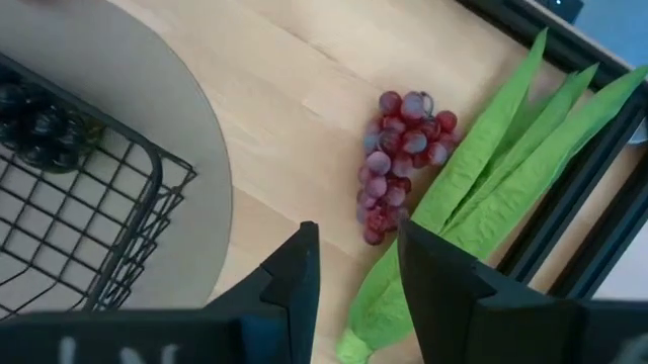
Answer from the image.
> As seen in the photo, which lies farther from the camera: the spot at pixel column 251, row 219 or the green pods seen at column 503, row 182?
spot at pixel column 251, row 219
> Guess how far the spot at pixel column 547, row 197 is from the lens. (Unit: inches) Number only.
11.9
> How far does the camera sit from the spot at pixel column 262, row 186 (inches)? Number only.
11.7
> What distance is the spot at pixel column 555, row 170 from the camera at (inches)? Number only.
9.6
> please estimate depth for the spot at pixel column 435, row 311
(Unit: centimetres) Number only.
7.3
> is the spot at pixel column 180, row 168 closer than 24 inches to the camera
Yep.
